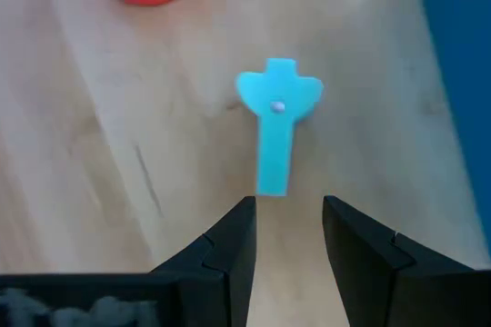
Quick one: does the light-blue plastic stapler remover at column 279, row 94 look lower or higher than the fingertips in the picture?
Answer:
higher
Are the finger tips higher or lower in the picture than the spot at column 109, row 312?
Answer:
higher
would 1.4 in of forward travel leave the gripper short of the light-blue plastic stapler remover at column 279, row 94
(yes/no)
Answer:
no
